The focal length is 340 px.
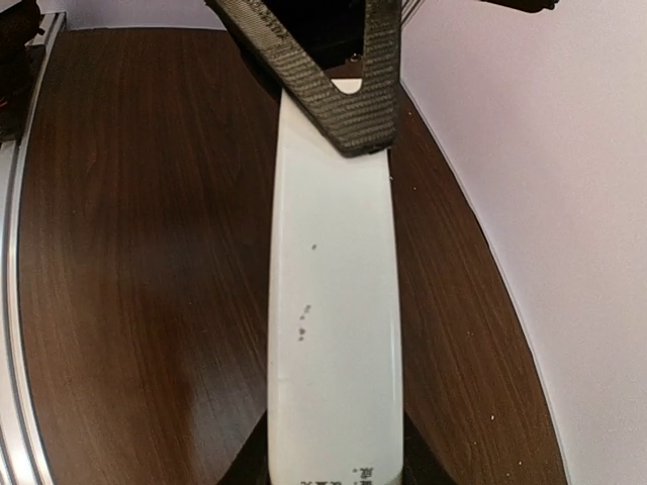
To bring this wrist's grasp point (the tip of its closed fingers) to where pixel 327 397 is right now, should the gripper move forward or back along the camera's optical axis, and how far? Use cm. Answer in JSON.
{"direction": "back", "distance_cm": 2.8}

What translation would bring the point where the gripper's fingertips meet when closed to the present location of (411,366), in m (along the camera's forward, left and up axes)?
(0.317, -0.105, -0.106)

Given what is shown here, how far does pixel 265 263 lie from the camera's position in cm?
38.5

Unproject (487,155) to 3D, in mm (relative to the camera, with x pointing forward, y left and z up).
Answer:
(601, -308, 165)

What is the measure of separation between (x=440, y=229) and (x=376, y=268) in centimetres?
50.2

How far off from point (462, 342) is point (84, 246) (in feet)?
1.652

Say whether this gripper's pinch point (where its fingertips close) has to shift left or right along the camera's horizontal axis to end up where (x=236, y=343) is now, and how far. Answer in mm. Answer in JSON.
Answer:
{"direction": "left", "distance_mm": 96}

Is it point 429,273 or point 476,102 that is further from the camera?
point 476,102

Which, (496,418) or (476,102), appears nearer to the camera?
(496,418)

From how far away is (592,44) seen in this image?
0.379 m

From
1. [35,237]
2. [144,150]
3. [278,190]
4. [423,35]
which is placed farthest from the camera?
[423,35]

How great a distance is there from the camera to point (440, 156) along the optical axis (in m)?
0.647

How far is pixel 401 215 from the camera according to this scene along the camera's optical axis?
1.702 ft

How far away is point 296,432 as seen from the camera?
62 millimetres

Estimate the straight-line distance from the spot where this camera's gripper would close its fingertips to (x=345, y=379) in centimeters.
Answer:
3.7

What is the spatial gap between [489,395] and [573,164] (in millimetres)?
397

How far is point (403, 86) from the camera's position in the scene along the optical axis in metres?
0.721

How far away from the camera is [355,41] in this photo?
121 mm

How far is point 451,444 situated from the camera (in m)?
0.381

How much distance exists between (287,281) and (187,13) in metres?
0.654

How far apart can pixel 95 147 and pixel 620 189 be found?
2.444 ft

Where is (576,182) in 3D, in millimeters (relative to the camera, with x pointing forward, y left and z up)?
(460, -411, 96)

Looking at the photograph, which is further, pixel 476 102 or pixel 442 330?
pixel 476 102

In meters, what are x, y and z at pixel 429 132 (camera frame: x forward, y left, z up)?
(0.667, -0.208, 0.223)

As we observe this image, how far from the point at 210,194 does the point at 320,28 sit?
0.994ft

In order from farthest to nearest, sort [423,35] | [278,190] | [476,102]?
[423,35] → [476,102] → [278,190]

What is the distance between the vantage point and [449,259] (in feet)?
1.723
